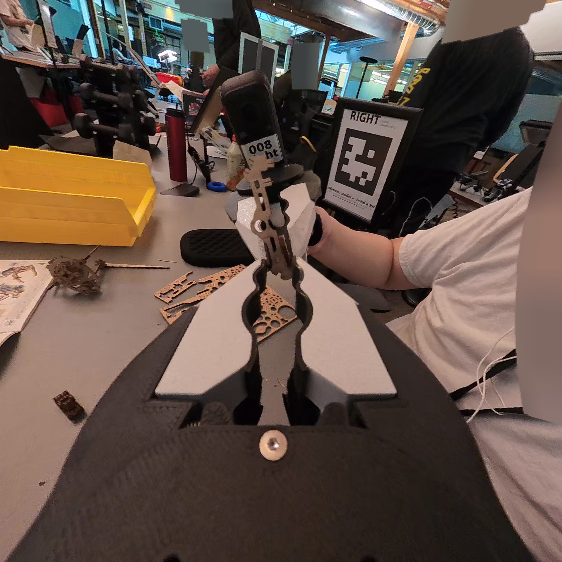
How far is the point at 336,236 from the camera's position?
392mm

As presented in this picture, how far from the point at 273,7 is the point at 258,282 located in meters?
7.189

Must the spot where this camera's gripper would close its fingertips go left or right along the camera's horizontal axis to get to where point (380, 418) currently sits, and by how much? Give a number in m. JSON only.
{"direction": "right", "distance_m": 0.025}

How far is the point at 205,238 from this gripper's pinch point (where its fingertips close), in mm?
391

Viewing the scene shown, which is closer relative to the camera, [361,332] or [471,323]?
[361,332]

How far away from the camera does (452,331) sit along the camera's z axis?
0.994 feet

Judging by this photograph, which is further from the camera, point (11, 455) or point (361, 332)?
point (11, 455)

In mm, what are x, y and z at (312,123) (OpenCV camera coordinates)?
(163, -812, 1213)

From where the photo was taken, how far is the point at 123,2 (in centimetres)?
441.6

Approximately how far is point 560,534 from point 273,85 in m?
1.994

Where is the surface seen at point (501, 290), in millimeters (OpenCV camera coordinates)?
(260, 12, 278)

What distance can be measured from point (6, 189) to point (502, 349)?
2.246ft

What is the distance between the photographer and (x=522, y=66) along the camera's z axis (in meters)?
0.735

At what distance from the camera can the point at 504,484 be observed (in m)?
0.230

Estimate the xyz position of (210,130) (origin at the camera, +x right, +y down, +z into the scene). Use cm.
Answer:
(-38.6, -82.0, 128.1)

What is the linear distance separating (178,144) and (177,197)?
10.12 inches

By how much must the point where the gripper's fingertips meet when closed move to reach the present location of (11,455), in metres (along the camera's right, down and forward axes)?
(-0.230, 0.164, 0.049)

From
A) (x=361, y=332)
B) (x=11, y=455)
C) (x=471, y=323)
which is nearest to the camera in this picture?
(x=361, y=332)

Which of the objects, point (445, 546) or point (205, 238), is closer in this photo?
point (445, 546)

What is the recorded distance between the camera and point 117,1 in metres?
4.417

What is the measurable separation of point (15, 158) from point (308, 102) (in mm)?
1569

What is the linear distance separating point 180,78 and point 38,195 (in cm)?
424.3

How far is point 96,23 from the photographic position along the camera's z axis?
4.194m

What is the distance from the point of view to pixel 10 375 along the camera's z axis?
0.249 metres

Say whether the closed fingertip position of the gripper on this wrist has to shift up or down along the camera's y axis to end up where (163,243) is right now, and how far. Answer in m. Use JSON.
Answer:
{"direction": "up", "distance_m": 0.065}

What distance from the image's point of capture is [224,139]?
1363 mm

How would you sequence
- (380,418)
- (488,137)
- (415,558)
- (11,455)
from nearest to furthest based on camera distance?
(415,558) → (380,418) → (11,455) → (488,137)
